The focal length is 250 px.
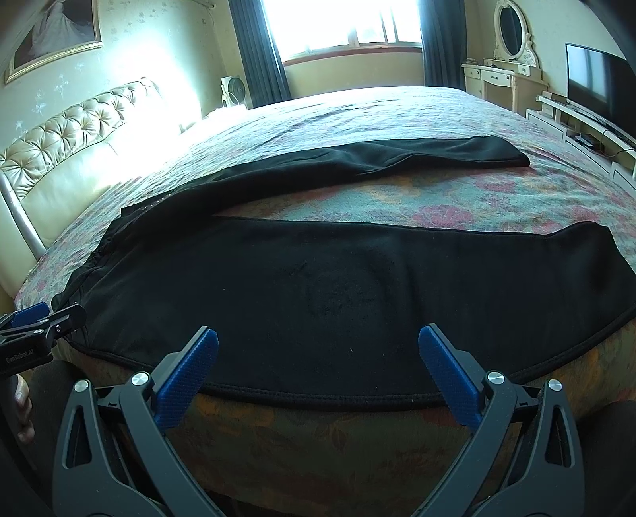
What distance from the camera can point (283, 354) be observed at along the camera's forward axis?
0.524 ft

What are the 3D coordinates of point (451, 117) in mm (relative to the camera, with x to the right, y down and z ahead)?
(351, -372, 495)

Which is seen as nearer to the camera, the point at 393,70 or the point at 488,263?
the point at 488,263

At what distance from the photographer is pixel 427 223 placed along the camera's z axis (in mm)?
246

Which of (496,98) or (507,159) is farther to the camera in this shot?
(496,98)

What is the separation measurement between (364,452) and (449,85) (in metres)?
3.29

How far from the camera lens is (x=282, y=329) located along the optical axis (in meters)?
0.17

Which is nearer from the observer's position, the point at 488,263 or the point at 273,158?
the point at 488,263

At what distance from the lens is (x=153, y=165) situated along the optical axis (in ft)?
2.65

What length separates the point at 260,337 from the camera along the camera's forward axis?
0.566 feet

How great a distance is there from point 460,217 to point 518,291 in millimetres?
116

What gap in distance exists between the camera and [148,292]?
23.0cm

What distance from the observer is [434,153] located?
0.35 meters

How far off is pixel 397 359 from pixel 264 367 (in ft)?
0.29

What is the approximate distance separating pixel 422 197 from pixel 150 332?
1.133ft

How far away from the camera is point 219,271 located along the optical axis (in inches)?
9.33

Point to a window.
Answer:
(341, 24)

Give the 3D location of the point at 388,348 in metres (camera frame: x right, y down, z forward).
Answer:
(0.046, 0.060, 0.151)
